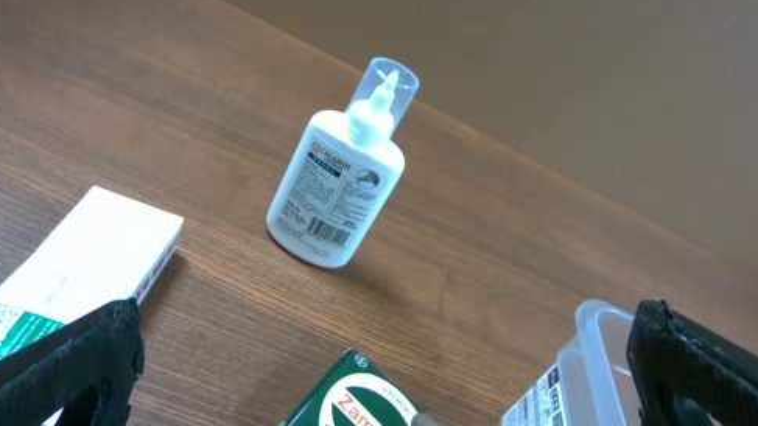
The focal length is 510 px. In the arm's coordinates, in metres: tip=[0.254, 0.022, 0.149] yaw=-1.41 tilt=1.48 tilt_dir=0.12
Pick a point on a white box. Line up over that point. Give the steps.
White box: at (95, 265)
Where the gripper would land: below the image
Gap right in the image ≈ -0.082 m
Gap up in the image ≈ 0.107 m
Image right, in the arm's axes = (cos(yaw), sin(yaw)) = (cos(-1.41), sin(-1.41)) = (0.160, -0.987)
Image up, in the arm's axes = (-sin(yaw), cos(yaw)) = (0.987, 0.160)
Move = gap right × image right + gap up × image up = -0.082 × (0.160, -0.987) + 0.107 × (0.987, 0.160) = (0.092, 0.098) m
New position = tip + move = (0.254, 0.022) + (0.092, 0.098) = (0.346, 0.120) m
Length of the move = √(0.092² + 0.098²) = 0.134 m
Lined up before moving (within 0.02 m)? 0.134 ≥ 0.02, so no
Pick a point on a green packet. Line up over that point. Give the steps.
Green packet: at (354, 400)
Where the gripper would land: below the image
Gap right in the image ≈ 0.052 m
Gap up in the image ≈ 0.076 m
Image right, in the arm's axes = (cos(yaw), sin(yaw)) = (cos(-1.41), sin(-1.41)) = (0.160, -0.987)
Image up, in the arm's axes = (-sin(yaw), cos(yaw)) = (0.987, 0.160)
Move = gap right × image right + gap up × image up = 0.052 × (0.160, -0.987) + 0.076 × (0.987, 0.160) = (0.083, -0.039) m
New position = tip + move = (0.254, 0.022) + (0.083, -0.039) = (0.337, -0.017) m
Length of the move = √(0.083² + (-0.039)²) = 0.092 m
Lined up before moving (within 0.02 m)? 0.092 ≥ 0.02, so no
